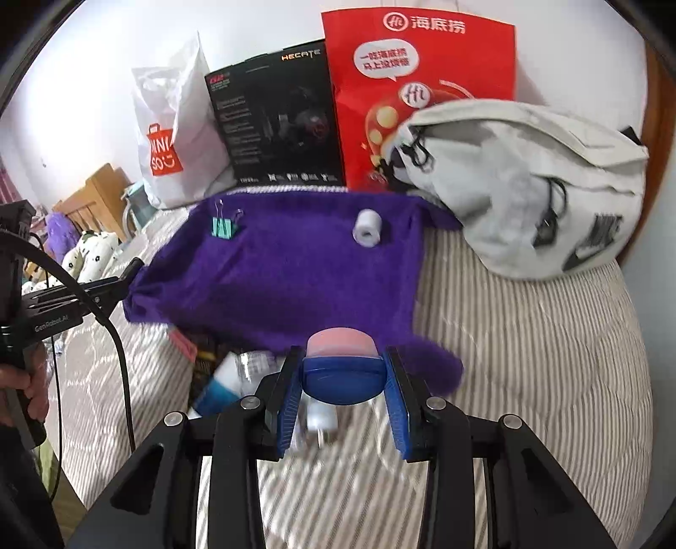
* **camera range to point x=194, y=392:** 8 inches
* **point x=397, y=252 distance from lens:** 11 inches
* **farthest of point x=314, y=266 and point x=131, y=197:** point x=131, y=197
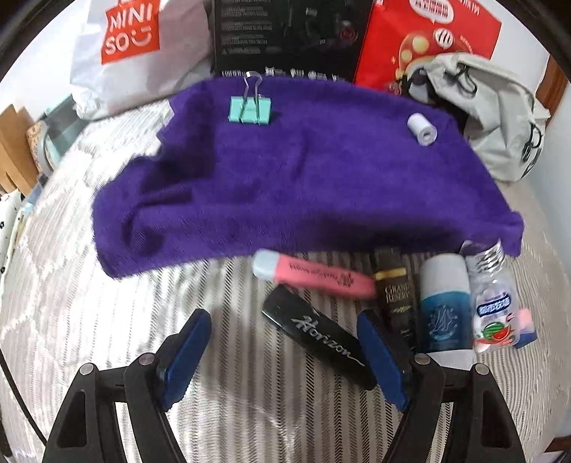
* **camera range to point x=389, y=216:** 5 inches
* **point x=234, y=320 distance from lens:** 5 inches
* **farthest of point x=207, y=188 and point x=115, y=347:** point x=207, y=188
